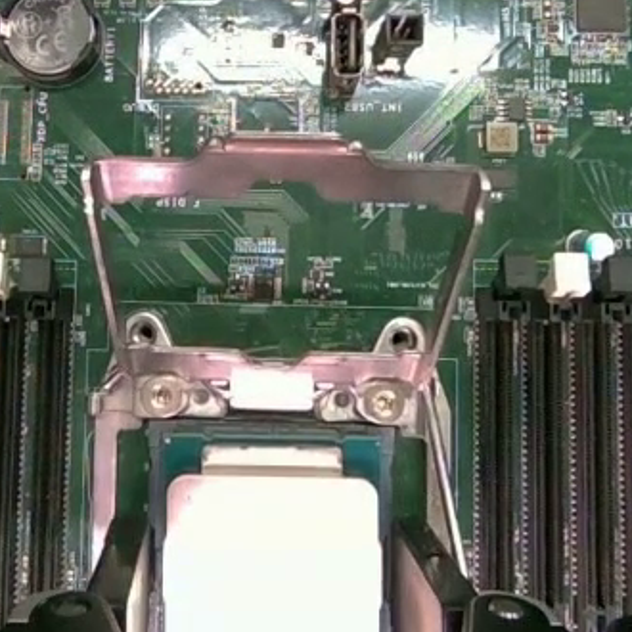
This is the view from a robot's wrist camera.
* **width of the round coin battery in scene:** 0.02 meters
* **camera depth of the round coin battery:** 0.17 meters
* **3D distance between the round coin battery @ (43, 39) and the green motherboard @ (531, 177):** 0.11 meters
